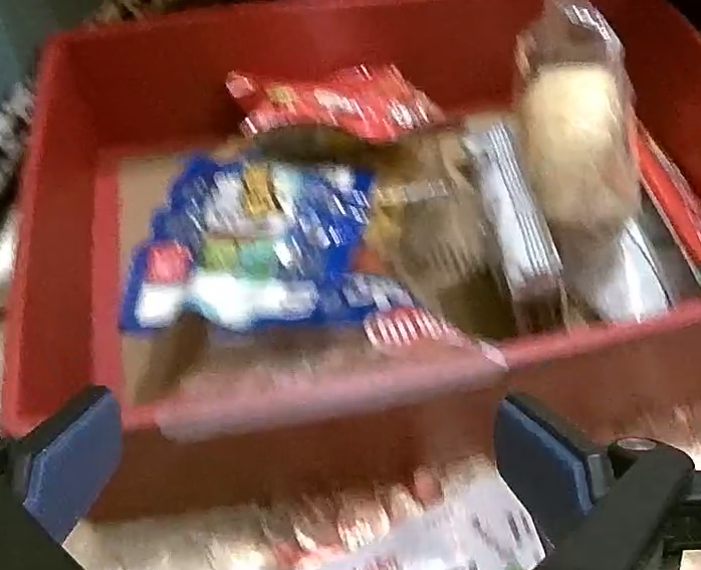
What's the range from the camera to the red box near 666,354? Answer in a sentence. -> The estimated depth of the red box near 666,354 from the camera is 22cm.
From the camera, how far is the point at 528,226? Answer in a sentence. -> In this image, the depth of the point at 528,226 is roughly 23cm.
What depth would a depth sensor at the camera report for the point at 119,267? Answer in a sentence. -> The point at 119,267 appears at a camera distance of 30cm.
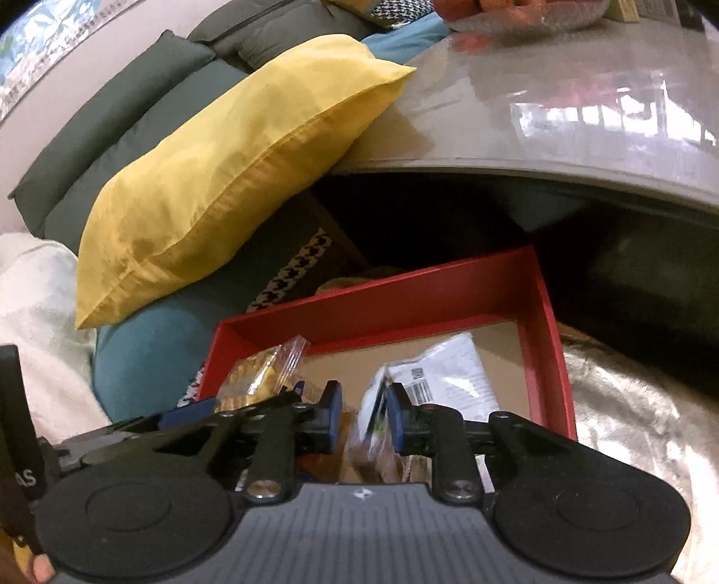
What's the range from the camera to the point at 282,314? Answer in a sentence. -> The estimated depth of the point at 282,314 from the camera is 29cm.
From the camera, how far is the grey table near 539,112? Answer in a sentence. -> In this image, the depth of the grey table near 539,112 is roughly 15cm.
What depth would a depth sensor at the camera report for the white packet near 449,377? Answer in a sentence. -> The white packet near 449,377 appears at a camera distance of 23cm.
